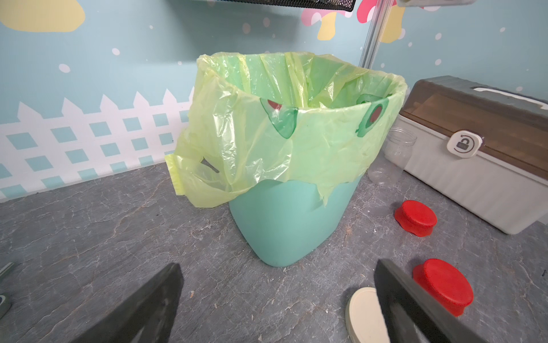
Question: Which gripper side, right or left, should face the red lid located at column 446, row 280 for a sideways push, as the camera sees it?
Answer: right

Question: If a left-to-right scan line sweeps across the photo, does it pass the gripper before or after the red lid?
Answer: before

